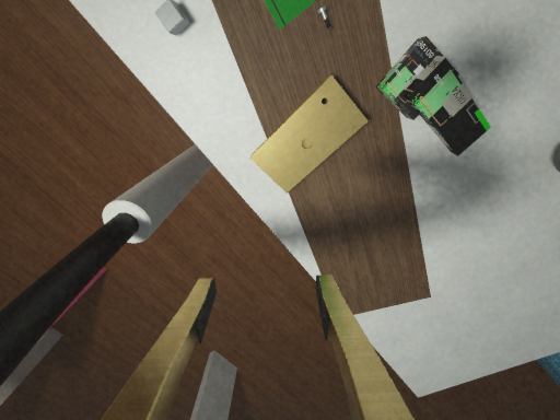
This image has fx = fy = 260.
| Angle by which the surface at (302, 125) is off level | 0 deg |
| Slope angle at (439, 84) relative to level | 15 deg |
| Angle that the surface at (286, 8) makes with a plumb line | 73 deg |
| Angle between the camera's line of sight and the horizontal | 63 deg |
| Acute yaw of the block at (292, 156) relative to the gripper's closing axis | 43 deg |
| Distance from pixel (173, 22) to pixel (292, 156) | 23 centimeters |
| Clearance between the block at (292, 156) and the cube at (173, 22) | 18 centimeters |
